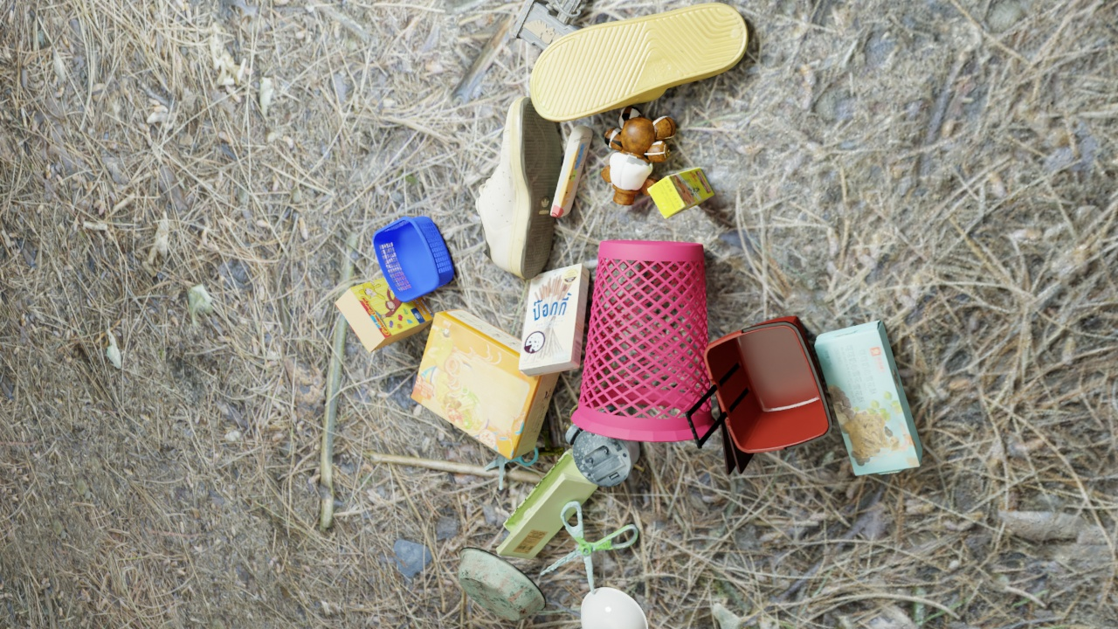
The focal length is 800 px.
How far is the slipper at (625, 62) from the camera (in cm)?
96.3
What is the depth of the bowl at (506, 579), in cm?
123.9
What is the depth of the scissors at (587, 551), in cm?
117.9
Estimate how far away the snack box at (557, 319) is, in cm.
107.4
